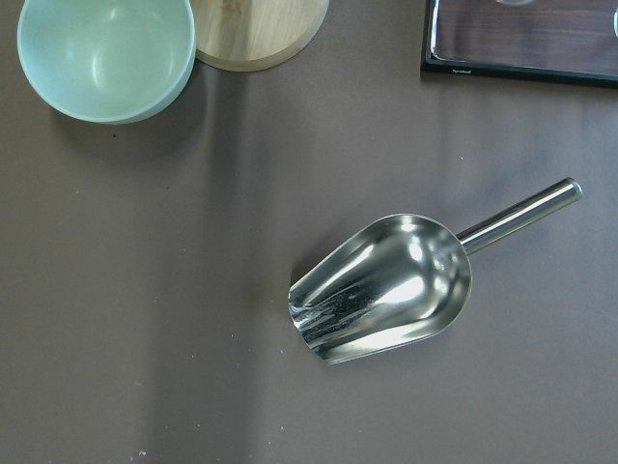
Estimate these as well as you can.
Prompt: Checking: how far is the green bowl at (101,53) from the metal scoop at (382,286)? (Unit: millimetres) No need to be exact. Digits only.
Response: 309

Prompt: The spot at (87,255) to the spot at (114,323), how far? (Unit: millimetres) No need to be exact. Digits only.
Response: 63

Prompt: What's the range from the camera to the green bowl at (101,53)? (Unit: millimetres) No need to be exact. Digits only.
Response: 383

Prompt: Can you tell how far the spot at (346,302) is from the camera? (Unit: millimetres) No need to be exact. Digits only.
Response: 362

